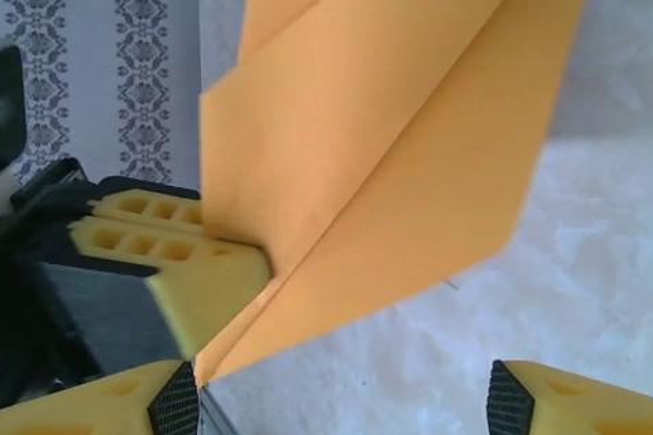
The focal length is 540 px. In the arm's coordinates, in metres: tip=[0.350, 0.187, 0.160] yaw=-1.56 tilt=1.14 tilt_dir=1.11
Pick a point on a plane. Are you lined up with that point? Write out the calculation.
Plane: at (383, 135)
Spot straight below the gripper: right of the picture
Error right in the picture ≈ -0.057 m
Error up in the picture ≈ 0.047 m
Picture right, in the arm's axes = (cos(yaw), sin(yaw)) = (cos(-1.56), sin(-1.56)) = (0.011, -1.000)
Picture up, in the arm's axes = (-sin(yaw), cos(yaw)) = (1.000, 0.011)
Move = error right · picture right + error up · picture up = -0.057 · (0.011, -1.000) + 0.047 · (1.000, 0.011) = (0.046, 0.058) m
New position = tip + move = (0.350, 0.187) + (0.046, 0.058) = (0.396, 0.245) m
Length of the move = √(0.046² + 0.058²) = 0.074 m
Lined up (within 0.02 m)? 0.074 ≥ 0.02, so no
